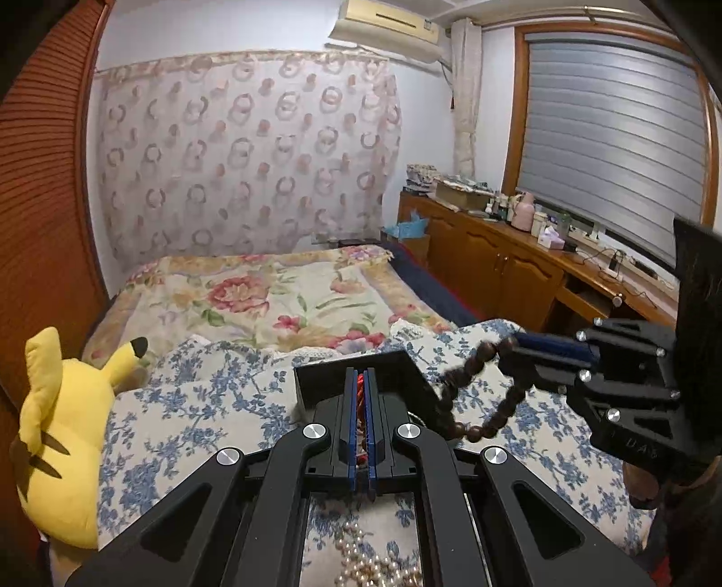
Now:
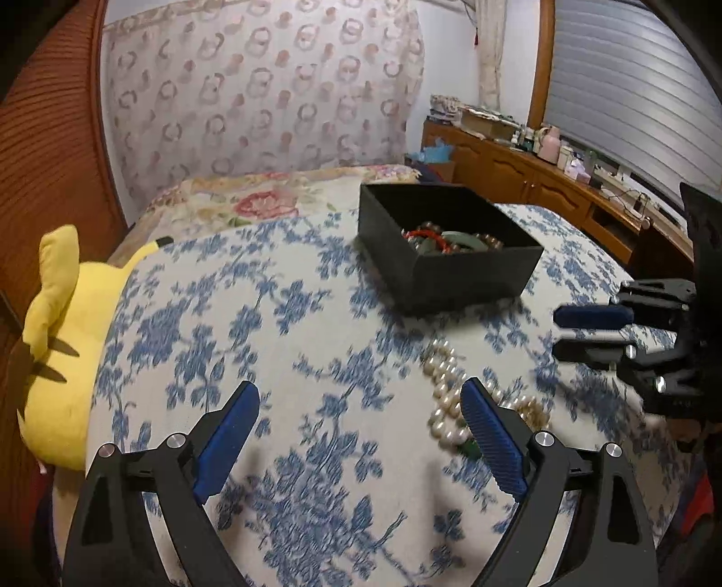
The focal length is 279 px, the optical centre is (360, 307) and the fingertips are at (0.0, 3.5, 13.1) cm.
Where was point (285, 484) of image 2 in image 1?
out of view
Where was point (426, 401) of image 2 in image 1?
[336, 566]
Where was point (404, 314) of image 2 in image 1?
[327, 497]
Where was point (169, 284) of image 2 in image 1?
[142, 438]
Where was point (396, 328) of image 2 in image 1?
[318, 509]
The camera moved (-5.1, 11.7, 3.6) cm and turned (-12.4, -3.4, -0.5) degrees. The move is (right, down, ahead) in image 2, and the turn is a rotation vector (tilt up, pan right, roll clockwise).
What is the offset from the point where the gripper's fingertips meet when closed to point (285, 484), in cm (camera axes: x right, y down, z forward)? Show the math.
In image 1: out of view, so can't triangulate
Estimated depth ≈ 11.7 cm
Right of the camera ≈ -3.8 cm
Down from the camera ≈ 9.0 cm
From the fingertips = (right, down, depth) - fingertips = (-3.8, 9.0, 11.7) - (0.0, 3.5, 13.1) = (-3.8, 5.5, -1.4) cm
Between the fingers? no
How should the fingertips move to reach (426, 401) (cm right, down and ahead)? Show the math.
In image 1: (336, 566)
Lens distortion: too large to triangulate
Estimated depth ≈ 15.7 cm
Right of the camera ≈ 3.9 cm
Down from the camera ≈ 5.6 cm
From the fingertips = (right, down, depth) - fingertips = (3.9, 5.6, 15.7) - (0.0, 3.5, 13.1) = (3.9, 2.1, 2.6) cm
Between the fingers? no
